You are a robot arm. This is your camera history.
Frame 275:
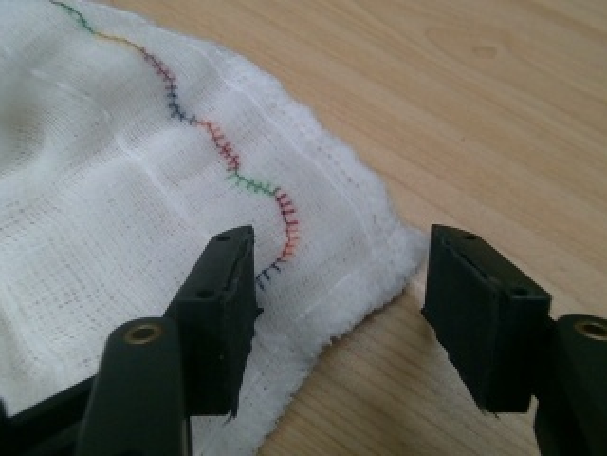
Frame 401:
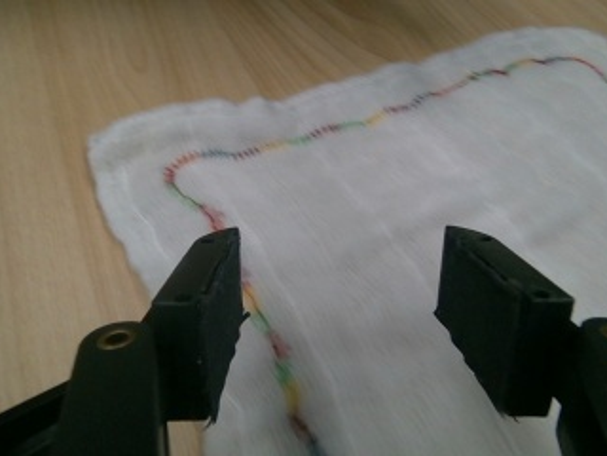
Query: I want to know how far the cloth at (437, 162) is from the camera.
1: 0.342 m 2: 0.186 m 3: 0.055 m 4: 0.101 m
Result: 2
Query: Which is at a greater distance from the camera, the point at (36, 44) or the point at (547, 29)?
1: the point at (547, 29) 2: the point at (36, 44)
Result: 1
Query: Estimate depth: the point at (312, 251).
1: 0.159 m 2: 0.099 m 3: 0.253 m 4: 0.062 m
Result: 1
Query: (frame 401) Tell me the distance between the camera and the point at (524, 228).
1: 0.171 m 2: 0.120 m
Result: 1
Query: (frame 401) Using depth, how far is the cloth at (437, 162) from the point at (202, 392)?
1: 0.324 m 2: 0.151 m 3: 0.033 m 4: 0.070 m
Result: 2
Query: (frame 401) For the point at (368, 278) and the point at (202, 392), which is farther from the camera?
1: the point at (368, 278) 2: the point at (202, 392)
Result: 1
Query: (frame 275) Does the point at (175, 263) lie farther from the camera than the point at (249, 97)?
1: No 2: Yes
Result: 1
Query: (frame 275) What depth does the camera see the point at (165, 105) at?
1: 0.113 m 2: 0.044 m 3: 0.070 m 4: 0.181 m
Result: 1
